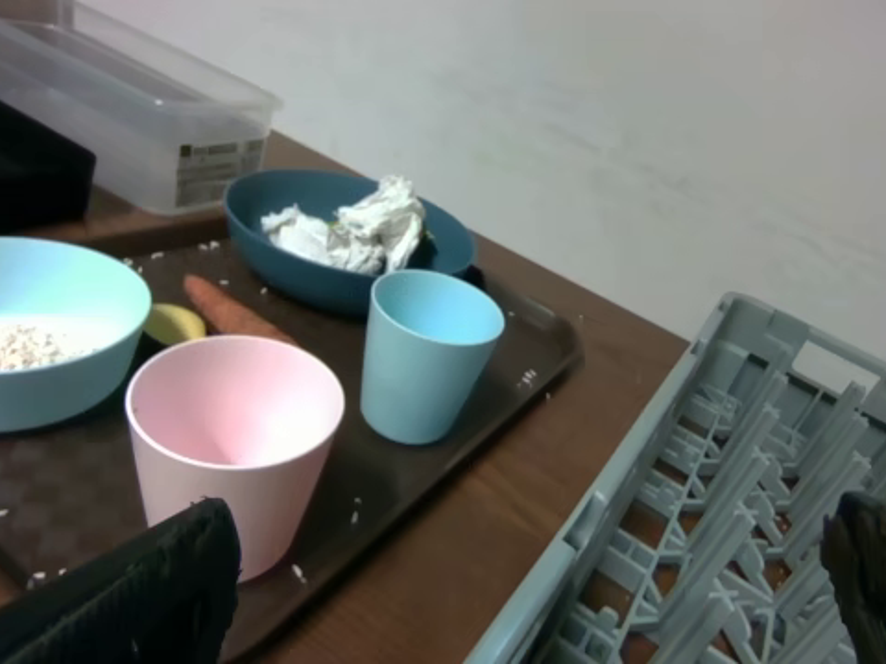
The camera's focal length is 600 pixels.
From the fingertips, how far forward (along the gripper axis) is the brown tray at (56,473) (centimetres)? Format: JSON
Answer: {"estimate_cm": 14.2}
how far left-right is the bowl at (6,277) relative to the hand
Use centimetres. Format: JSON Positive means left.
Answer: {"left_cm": 27.9}
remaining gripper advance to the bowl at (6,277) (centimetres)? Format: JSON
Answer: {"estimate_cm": 22.9}
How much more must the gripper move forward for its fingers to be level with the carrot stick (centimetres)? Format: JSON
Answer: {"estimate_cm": 26.3}
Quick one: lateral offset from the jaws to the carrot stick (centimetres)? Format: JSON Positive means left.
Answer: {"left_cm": 17.8}
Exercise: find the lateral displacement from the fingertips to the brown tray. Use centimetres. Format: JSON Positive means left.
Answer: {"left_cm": 20.9}
